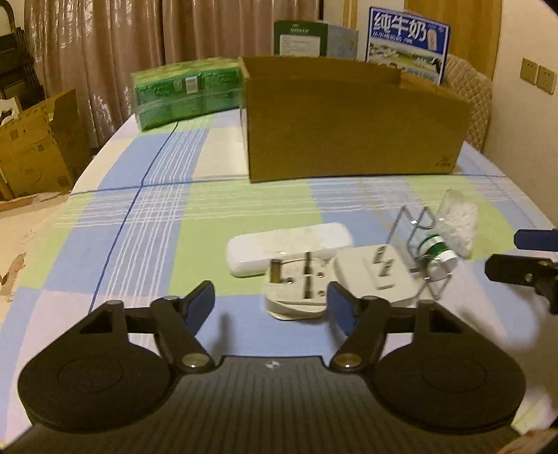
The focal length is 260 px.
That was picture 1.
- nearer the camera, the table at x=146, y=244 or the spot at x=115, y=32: the table at x=146, y=244
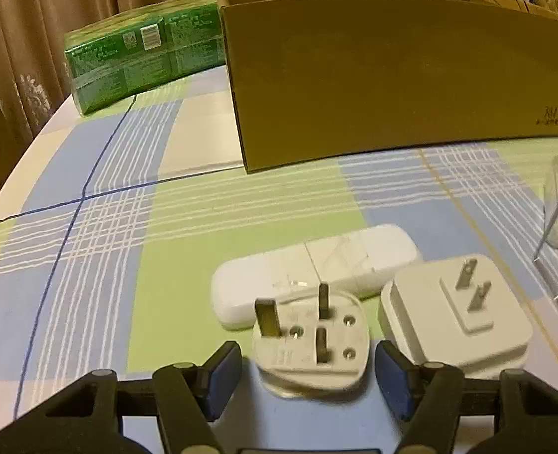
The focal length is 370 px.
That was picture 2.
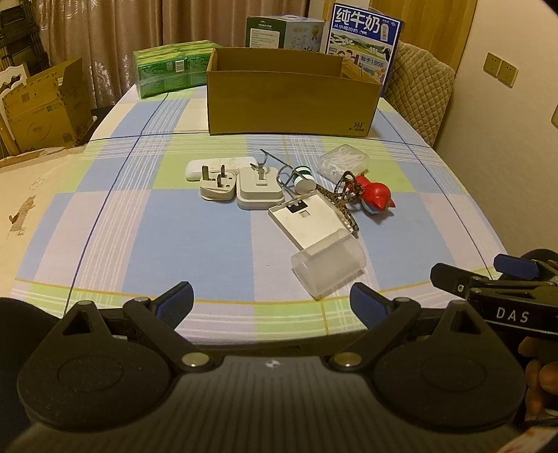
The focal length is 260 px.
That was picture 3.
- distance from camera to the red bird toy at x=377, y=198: 33.6 cm
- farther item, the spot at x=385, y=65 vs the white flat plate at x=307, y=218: the spot at x=385, y=65
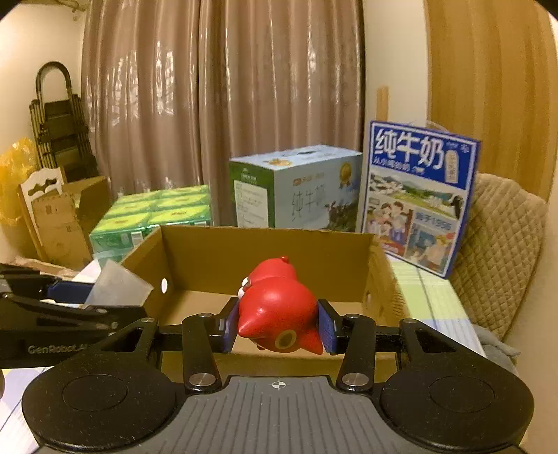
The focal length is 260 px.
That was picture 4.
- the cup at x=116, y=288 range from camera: 17.9 cm
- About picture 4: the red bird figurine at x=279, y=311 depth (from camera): 11.7 cm
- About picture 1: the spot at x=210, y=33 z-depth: 114.2 cm
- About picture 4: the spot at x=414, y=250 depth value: 49.0 cm
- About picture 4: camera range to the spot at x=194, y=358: 6.5 cm
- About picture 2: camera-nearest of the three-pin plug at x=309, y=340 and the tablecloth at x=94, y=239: the three-pin plug
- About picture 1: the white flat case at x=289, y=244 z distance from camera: 22.0 cm
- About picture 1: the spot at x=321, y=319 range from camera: 18.3 cm
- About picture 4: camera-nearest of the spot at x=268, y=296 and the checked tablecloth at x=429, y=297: the spot at x=268, y=296
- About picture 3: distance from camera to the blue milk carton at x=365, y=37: 62.5 cm
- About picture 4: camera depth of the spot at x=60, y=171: 109.7 cm
